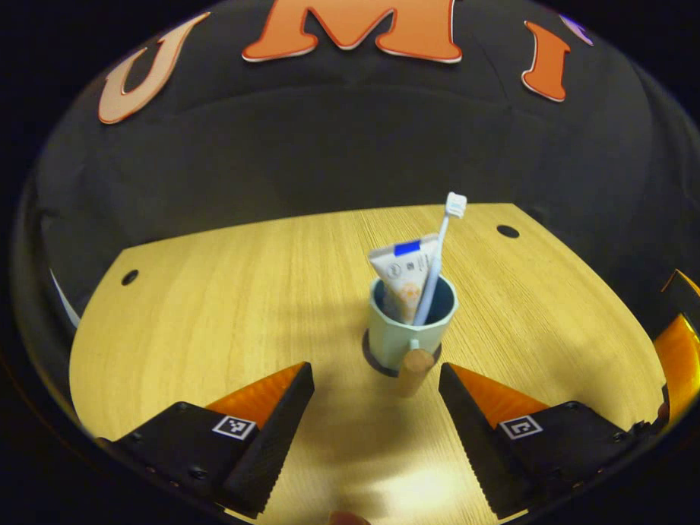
Q1. Does the surface at (325, 182) lie beyond 70 cm of the camera?
A1. Nope

Q2. Distance from the surface at (398, 146) to the surface at (368, 131)?
A2. 7.1 cm

Q3. Which is the far one, the surface at (368, 131) or the surface at (401, 162)?
A3. The surface at (401, 162)

Q4. Estimate the distance between the camera and the surface at (229, 409).
A4. 8.1 cm

Q5. Depth comparison between the surface at (398, 146) and the surface at (273, 208): which is farther?
A5. The surface at (273, 208)

